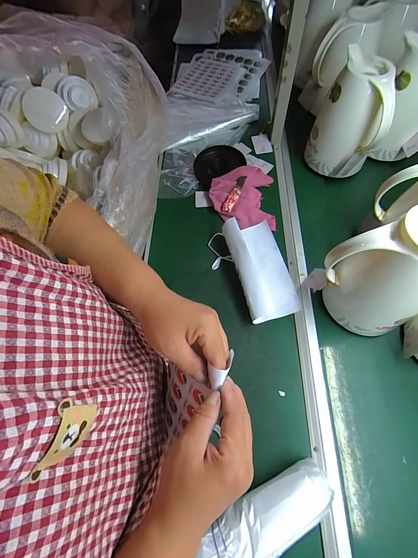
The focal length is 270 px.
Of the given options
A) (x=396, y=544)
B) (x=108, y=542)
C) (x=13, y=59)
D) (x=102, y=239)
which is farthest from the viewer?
(x=13, y=59)

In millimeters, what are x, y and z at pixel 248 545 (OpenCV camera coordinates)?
(55, 372, 375)

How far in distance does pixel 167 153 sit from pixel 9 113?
36.6 cm

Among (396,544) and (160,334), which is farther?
(396,544)

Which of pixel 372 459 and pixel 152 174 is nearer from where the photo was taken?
pixel 372 459

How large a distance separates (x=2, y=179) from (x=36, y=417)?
0.214 meters

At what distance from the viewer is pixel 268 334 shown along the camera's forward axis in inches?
21.42

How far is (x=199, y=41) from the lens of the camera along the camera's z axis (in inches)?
40.91

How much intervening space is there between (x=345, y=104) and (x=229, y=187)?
12.39 inches

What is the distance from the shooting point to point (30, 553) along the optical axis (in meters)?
0.157

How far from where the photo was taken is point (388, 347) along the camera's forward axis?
1.715ft

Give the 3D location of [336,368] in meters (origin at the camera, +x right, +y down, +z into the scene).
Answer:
(0.246, 0.173, 0.510)

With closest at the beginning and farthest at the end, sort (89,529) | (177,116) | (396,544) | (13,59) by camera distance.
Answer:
(89,529), (396,544), (13,59), (177,116)

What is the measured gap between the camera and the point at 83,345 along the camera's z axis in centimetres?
22.8

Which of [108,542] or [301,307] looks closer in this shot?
[108,542]

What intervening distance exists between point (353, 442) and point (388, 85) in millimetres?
695

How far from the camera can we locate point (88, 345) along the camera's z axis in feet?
0.765

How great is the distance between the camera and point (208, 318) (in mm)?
272

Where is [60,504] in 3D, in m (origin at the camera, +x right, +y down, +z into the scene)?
(-0.095, 0.145, 0.178)

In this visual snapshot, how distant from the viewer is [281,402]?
49.2 cm

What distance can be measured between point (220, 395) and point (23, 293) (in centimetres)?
18.9

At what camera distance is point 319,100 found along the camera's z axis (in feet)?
2.574

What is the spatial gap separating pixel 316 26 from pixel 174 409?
3.569 feet
